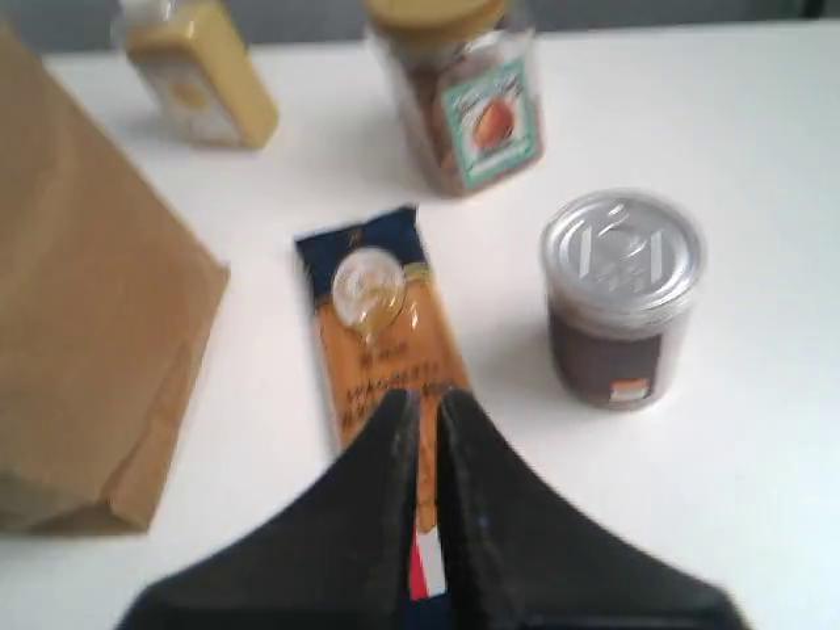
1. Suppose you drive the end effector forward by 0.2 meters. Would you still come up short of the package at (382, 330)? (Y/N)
Y.
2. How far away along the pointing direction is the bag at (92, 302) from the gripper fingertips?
0.23 meters.
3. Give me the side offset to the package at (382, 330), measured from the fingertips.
0.02 meters to the left.
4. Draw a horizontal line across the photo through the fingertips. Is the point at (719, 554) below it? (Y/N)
Y.
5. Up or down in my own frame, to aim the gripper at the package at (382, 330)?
Down.
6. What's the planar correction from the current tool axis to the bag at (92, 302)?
0.17 meters to the left, then 0.05 meters down.
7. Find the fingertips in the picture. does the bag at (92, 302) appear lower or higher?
Higher.
